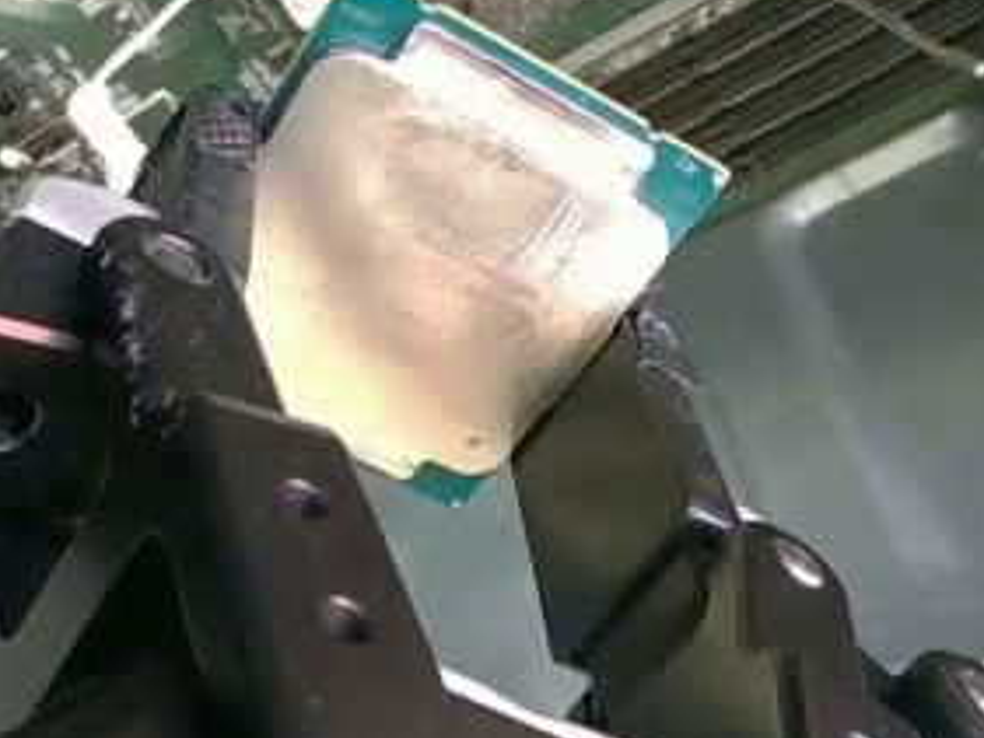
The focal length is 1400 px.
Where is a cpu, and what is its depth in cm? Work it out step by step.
Pixel: (453, 278)
Opposite edges: (267, 105), (593, 353)
Size in the image = √((593 − 267)² + (353 − 105)²) = 410 px
Actual size ≈ 4.4 cm
Distance = focal length × actual size ÷ size in the image = 1400 × 4.4 ÷ 410 = 15.0 cm
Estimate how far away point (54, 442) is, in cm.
10.7
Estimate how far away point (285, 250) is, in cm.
14.2
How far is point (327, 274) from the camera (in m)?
0.143
